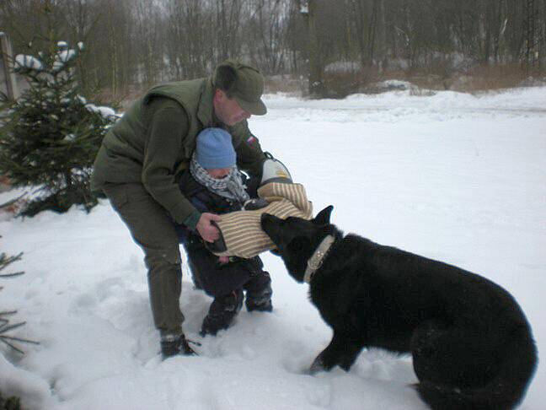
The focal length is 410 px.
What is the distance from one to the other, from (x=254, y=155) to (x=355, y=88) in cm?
1903

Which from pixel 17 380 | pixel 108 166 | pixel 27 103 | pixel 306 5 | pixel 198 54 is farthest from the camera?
pixel 198 54

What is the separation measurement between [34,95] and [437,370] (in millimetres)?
4912

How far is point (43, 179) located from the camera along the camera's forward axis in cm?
483

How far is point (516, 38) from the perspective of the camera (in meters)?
25.2

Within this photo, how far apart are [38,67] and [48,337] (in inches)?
142

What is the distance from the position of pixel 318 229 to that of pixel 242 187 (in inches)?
23.0

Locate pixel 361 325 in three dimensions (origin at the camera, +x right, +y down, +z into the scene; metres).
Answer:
(0.48, 0.65, 2.19)

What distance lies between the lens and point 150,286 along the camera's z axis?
2369mm

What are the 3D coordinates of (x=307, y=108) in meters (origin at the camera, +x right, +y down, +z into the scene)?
(1.31, -3.71, 15.59)

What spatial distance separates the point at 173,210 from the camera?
217 cm

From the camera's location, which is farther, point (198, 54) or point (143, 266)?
point (198, 54)

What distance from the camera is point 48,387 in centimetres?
190

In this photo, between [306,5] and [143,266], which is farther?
[306,5]

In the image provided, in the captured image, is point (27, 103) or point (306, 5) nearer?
point (27, 103)

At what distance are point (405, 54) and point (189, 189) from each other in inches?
1246

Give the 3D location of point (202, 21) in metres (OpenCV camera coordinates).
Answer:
(-4.89, -12.73, 28.20)

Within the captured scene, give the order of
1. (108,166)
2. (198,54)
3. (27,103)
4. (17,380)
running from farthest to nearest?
(198,54) → (27,103) → (108,166) → (17,380)

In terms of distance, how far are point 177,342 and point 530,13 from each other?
27.5 metres

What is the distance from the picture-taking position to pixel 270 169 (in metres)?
2.66

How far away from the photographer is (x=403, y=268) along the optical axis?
82.5 inches

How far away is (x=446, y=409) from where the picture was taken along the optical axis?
1.79 metres

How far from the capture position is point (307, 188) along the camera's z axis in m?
5.59
